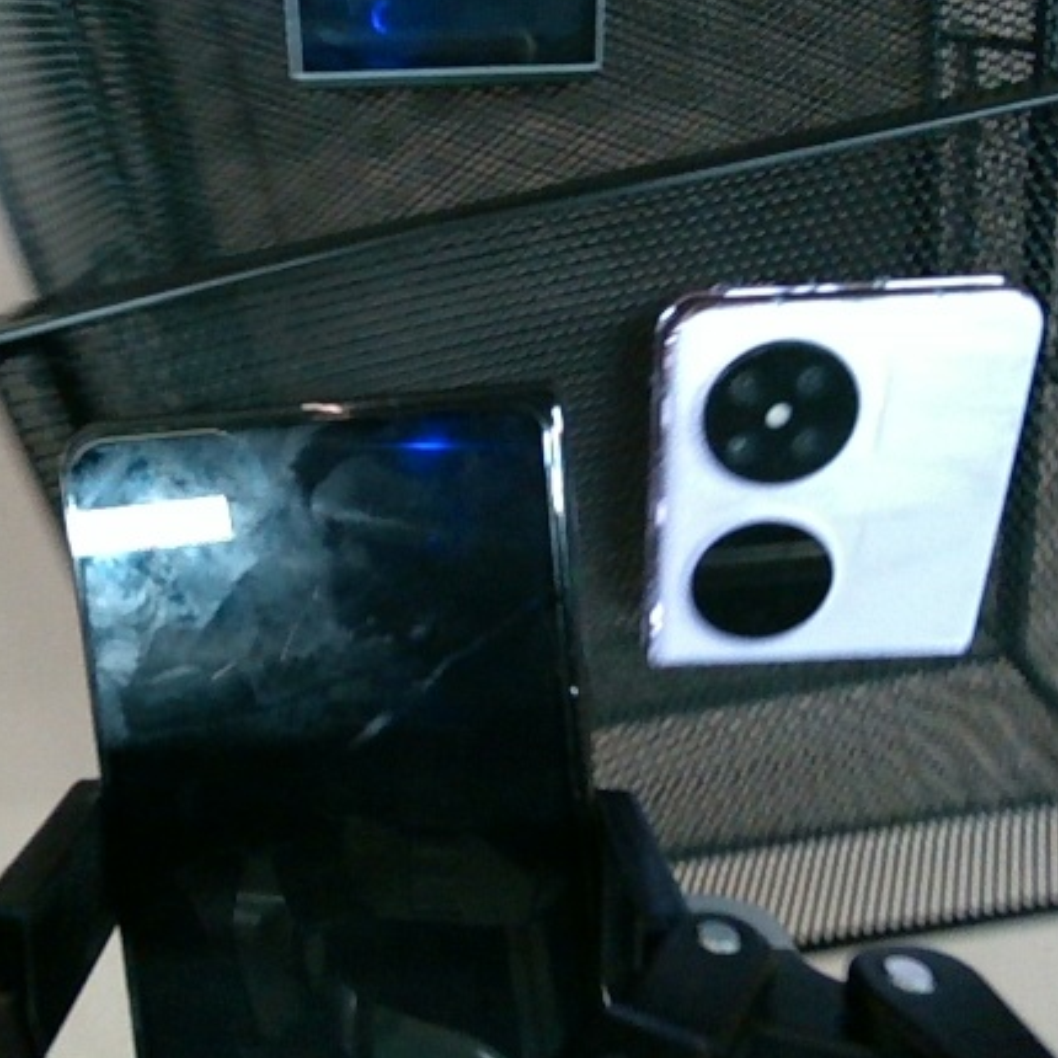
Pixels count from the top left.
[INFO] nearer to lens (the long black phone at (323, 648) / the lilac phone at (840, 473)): long black phone
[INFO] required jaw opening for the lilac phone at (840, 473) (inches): 3.0
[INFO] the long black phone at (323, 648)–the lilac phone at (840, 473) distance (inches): 4.8
